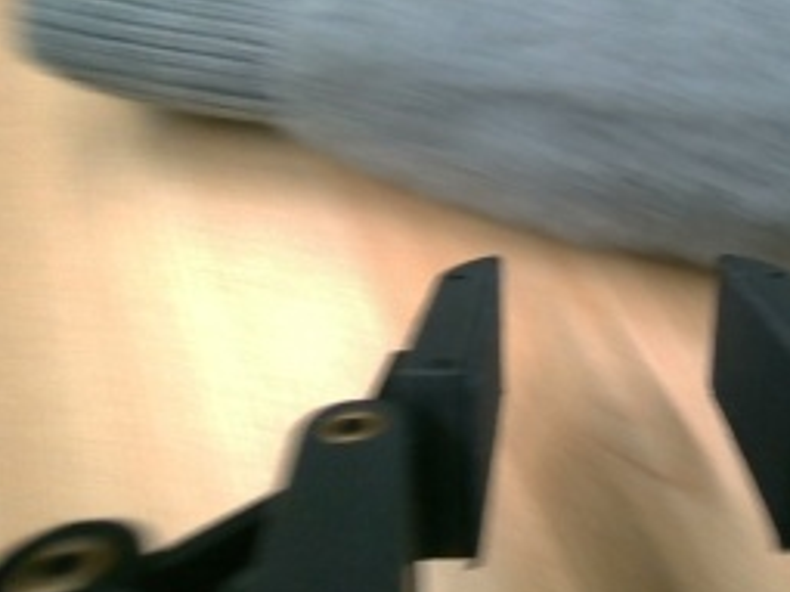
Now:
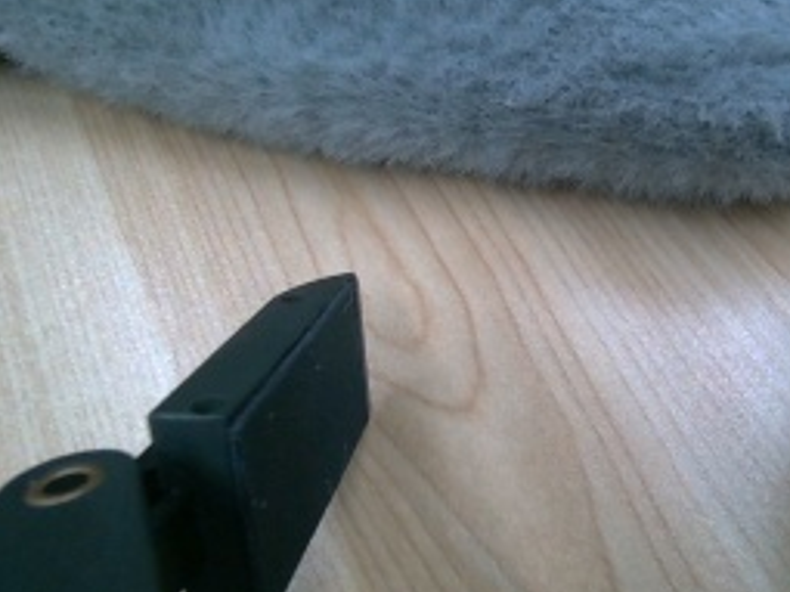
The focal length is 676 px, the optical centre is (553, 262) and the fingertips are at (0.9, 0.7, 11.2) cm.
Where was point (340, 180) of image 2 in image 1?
[563, 258]
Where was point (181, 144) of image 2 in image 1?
[420, 214]
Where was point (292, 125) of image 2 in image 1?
[530, 210]
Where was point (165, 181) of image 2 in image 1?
[403, 244]
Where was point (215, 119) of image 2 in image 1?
[459, 200]
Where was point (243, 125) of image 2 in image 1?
[483, 206]
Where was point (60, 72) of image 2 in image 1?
[333, 153]
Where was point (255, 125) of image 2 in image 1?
[495, 207]
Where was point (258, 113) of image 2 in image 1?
[500, 198]
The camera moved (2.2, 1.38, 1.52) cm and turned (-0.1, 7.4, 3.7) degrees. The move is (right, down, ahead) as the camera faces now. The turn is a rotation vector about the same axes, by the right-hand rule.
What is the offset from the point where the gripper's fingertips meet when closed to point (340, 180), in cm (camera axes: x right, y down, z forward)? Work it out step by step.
Same point in image 1: (563, 258)
Lens distortion: small
With the camera's turn undone = (563, 258) rotated by (0.1, -7.4, -3.7) degrees = (475, 259)
Parallax in x = 475 - 340 = 135 px
Pixels from centre = 475 - 553 = -78 px
Depth = (focal length * move right - pixels from centre * move ahead) / parallax = (676 * 2.2 - (-78) * 1.52) / 135 = (1487.2 - (-118.56)) / 135 = 1605.76 / 135 = 11.9 cm
Right of the camera = (x - centre x) * depth / focal length = (340 - 553) * 11.9 / 676 = -3.7 cm
Down from the camera = (y - centre y) * depth / focal length = (180 - 262) * 11.9 / 676 = -1.4 cm
Offset = (right, down, depth) - fingertips = (-3.7, -1.4, 11.9) - (0.9, 0.7, 11.2) = (-4.6, -2.1, 0.7) cm
Would closing now pinch that exact spot? maybe
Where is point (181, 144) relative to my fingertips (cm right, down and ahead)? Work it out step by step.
Same point in image 1: (420, 214)
Lens distortion: small
With the camera's turn undone = (420, 214) rotated by (0.1, -7.4, -3.7) degrees = (323, 223)
Parallax in x = 323 - 181 = 142 px
Pixels from centre = 323 - 553 = -230 px
Depth = (focal length * move right - pixels from centre * move ahead) / parallax = (676 * 2.2 - (-230) * 1.52) / 142 = (1487.2 - (-349.6)) / 142 = 1836.8 / 142 = 12.9 cm
Right of the camera = (x - centre x) * depth / focal length = (181 - 553) * 12.9 / 676 = -7.1 cm
Down from the camera = (y - centre y) * depth / focal length = (144 - 262) * 12.9 / 676 = -2.3 cm
Offset = (right, down, depth) - fingertips = (-7.1, -2.3, 12.9) - (0.9, 0.7, 11.2) = (-8.0, -3.0, 1.7) cm
Would closing now pinch that exact spot? no
